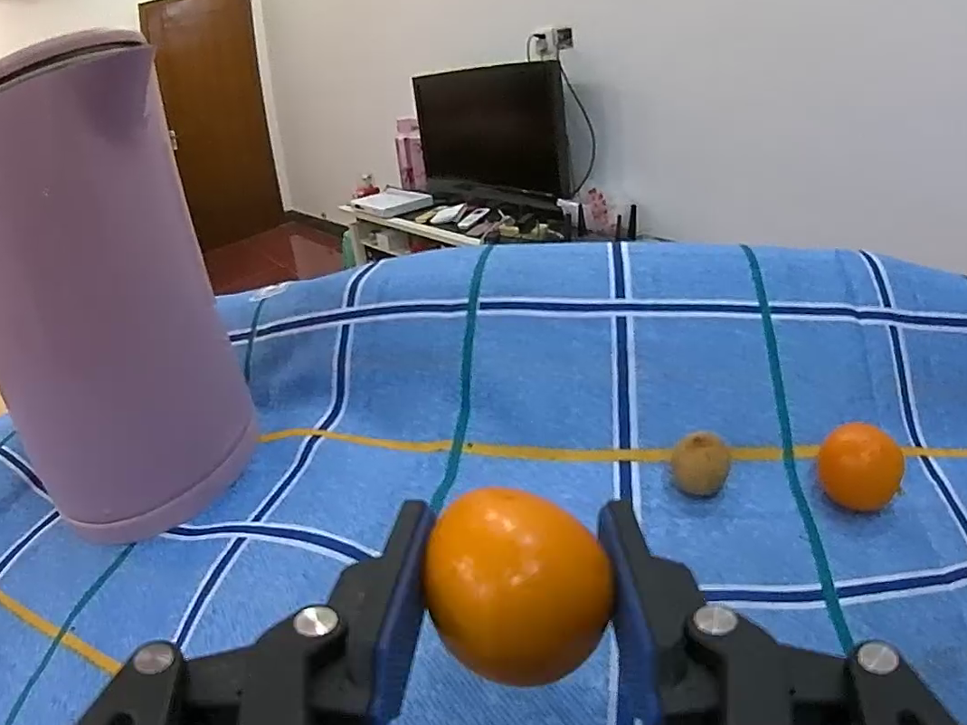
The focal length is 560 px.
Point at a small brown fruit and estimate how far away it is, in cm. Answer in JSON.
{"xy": [699, 462], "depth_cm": 22.0}
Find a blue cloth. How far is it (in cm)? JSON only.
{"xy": [531, 348], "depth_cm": 28.2}
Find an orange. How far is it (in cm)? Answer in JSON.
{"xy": [518, 587], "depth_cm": 8.9}
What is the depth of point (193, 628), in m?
0.163
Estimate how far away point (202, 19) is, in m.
2.940
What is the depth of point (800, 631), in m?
0.159
